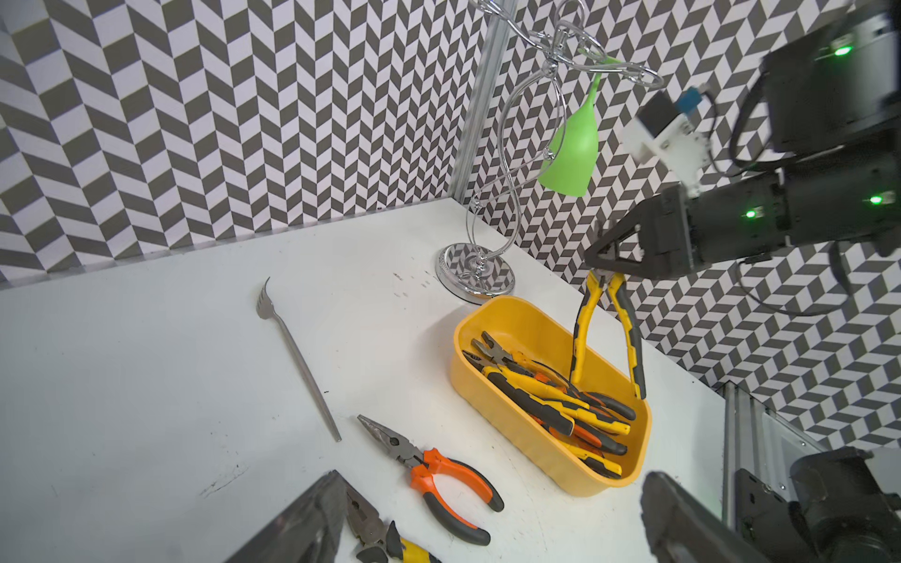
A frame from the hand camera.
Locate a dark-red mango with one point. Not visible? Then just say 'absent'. absent
Give the pixel coordinates of a yellow-and-black plier. Not visible? Then just say 'absent'. (580, 331)
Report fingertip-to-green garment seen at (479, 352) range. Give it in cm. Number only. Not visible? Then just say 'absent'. absent
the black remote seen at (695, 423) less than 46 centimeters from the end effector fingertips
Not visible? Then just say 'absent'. absent
How far forward must the end effector still travel before its fingertips come level with the yellow storage box seen at (512, 428), in cm? Number only. Not visible? Then just say 'absent'. 18.4
